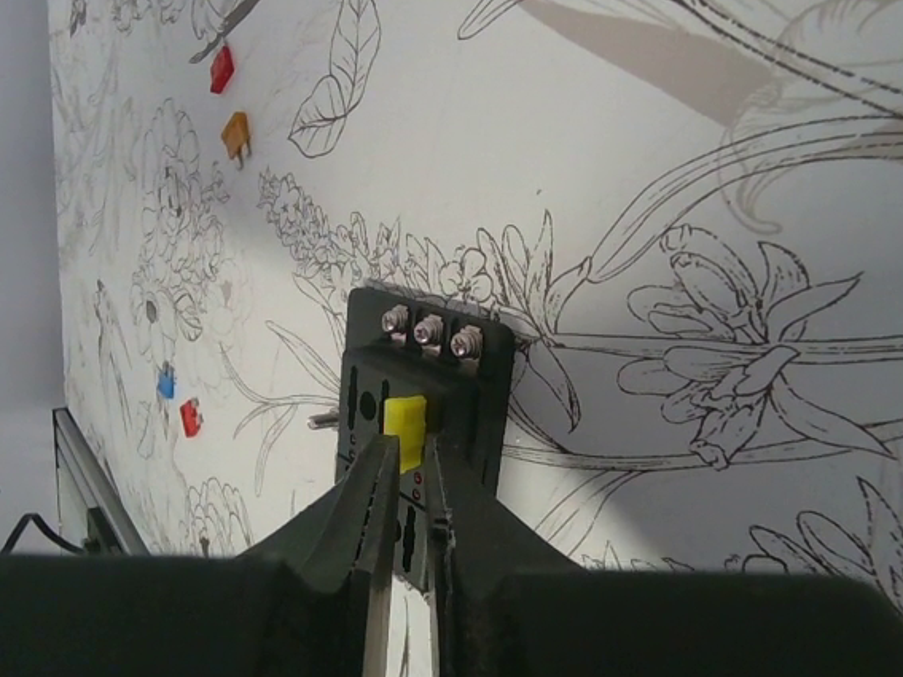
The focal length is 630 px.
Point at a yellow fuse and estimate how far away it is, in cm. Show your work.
Position in the image: (405, 411)
Endpoints: (405, 399), (405, 472)
Size in the image = 472 − 399 = 73 px
Real size ≈ 1.9 cm
Depth = focal length × real size ÷ size in the image = 630 × 1.9 ÷ 73 = 16.4 cm
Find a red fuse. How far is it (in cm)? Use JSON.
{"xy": [220, 72], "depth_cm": 27.9}
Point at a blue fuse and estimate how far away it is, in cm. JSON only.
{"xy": [168, 379], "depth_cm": 38.5}
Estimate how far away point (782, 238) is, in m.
0.107
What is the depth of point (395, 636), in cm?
21.2
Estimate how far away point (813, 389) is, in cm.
10.5
